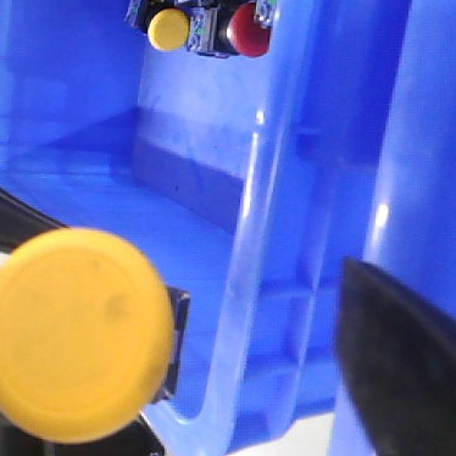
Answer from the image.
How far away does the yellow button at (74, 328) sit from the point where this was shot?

Roughly 9.7 cm.

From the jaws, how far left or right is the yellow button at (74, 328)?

1.3 cm left.

